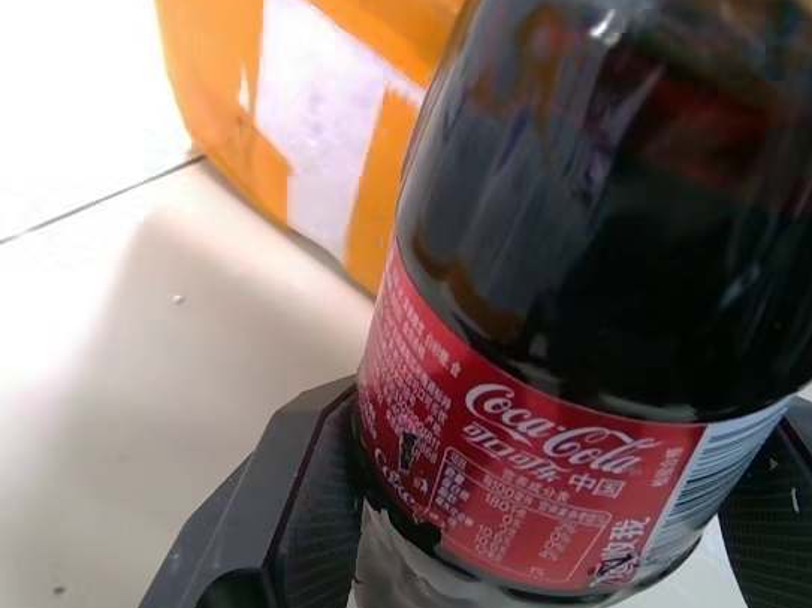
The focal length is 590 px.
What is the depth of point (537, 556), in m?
0.065
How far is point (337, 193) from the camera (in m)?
0.159
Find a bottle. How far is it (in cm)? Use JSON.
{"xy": [589, 384], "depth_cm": 5.4}
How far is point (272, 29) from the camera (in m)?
0.137
